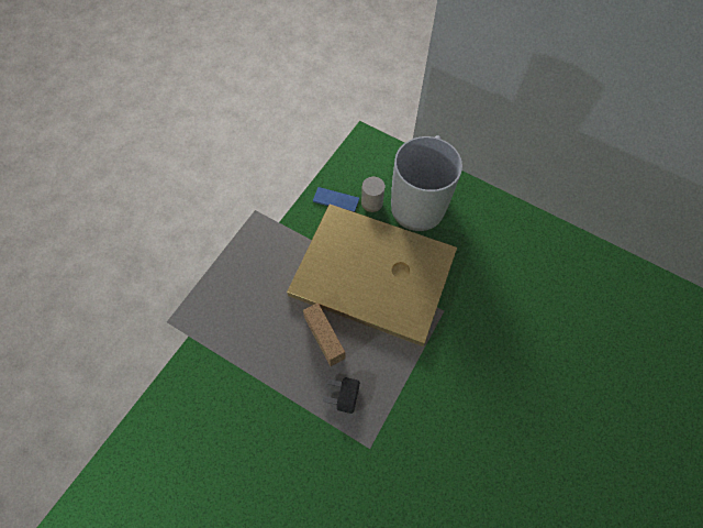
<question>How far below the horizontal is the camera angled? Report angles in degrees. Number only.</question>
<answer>64</answer>
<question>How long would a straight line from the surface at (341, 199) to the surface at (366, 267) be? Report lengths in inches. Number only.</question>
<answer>4.9</answer>
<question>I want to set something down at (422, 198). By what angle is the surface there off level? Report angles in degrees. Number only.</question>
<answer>89</answer>
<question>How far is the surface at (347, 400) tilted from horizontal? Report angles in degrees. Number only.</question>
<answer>3</answer>
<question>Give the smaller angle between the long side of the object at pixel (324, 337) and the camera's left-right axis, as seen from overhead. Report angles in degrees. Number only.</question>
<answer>61</answer>
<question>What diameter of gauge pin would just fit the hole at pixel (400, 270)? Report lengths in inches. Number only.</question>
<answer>1.0</answer>
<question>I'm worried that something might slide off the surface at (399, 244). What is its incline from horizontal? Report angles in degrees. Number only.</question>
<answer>0</answer>
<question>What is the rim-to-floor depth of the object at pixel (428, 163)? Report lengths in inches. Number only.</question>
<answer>4.2</answer>
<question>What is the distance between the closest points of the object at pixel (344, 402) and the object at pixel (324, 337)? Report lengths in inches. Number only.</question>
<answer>0.7</answer>
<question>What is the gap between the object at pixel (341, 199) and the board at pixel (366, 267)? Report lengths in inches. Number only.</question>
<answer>0.2</answer>
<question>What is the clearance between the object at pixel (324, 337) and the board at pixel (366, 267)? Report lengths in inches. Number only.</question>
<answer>0.2</answer>
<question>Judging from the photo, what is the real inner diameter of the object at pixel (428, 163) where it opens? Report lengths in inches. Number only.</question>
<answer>3.3</answer>
